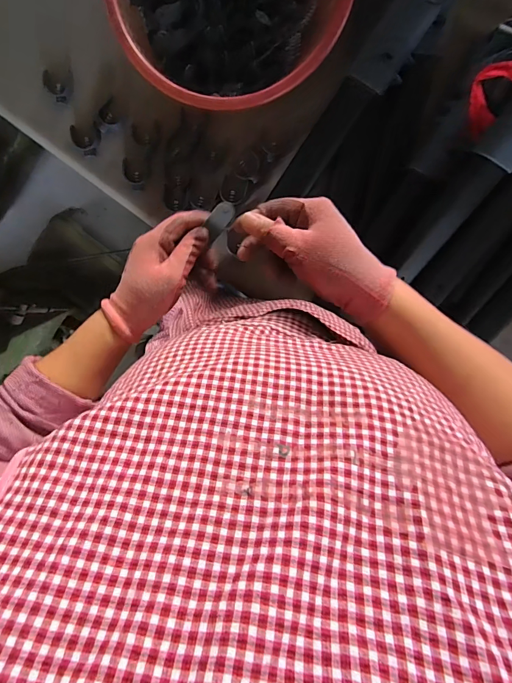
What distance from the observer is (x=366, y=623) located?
0.542 ft

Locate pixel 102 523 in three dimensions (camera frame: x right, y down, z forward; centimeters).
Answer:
(-7.1, 7.9, 17.4)

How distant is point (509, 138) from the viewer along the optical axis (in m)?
0.423

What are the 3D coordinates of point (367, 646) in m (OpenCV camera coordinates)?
(0.037, 0.105, 0.160)

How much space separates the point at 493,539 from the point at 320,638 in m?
0.090

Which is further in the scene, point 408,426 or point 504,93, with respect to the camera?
point 504,93

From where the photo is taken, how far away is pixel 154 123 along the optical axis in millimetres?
486

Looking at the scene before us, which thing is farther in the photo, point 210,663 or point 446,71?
point 446,71

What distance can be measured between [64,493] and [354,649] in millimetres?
133

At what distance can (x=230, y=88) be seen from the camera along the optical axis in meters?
0.459

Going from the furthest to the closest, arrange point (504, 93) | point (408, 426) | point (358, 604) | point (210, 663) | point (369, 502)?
point (504, 93), point (408, 426), point (369, 502), point (358, 604), point (210, 663)

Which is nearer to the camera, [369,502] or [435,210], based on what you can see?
[369,502]

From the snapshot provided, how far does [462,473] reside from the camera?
21.3 cm

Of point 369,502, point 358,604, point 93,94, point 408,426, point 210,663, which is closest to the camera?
point 210,663

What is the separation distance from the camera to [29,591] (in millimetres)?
157

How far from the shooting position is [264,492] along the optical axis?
19.0 centimetres

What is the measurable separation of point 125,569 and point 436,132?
55.1 cm

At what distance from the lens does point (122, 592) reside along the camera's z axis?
163mm

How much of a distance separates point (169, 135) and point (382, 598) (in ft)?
1.798

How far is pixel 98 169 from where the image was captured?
1.643 feet

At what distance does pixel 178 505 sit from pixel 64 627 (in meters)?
0.058

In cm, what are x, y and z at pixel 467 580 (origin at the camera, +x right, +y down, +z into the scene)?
(8.3, 9.2, 18.1)

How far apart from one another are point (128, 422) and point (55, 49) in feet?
1.923
